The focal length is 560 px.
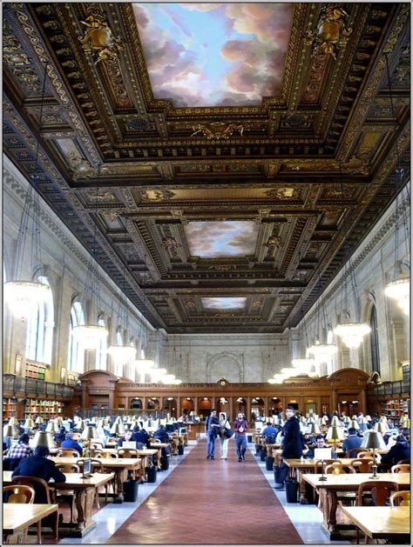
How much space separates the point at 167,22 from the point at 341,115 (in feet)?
13.3

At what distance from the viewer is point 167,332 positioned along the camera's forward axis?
42.9 metres

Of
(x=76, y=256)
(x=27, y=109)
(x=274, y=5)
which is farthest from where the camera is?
(x=76, y=256)

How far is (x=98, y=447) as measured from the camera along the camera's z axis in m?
11.4

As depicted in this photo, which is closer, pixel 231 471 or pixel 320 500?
pixel 320 500

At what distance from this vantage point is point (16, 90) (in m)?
10.4

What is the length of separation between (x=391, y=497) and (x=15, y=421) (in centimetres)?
1049

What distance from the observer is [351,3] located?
8.05 m

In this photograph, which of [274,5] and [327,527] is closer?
[327,527]

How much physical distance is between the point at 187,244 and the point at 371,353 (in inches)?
351

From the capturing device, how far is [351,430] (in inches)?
483

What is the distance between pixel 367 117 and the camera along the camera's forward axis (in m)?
11.2

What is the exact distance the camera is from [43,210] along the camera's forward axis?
16203mm

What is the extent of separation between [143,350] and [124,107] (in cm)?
2794

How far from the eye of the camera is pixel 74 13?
842 cm

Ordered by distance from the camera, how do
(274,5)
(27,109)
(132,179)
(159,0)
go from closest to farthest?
(159,0)
(274,5)
(27,109)
(132,179)

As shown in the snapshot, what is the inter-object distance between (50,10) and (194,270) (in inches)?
650

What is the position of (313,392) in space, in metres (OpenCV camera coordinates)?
(5.69, 6.36, 29.81)

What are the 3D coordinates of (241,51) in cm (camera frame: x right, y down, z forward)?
(63, -397, 999)

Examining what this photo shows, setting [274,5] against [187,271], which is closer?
[274,5]

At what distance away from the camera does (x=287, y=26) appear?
30.4 feet

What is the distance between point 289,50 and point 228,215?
7.50 m

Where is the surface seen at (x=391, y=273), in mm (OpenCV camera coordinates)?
(5857, 0, 17688)
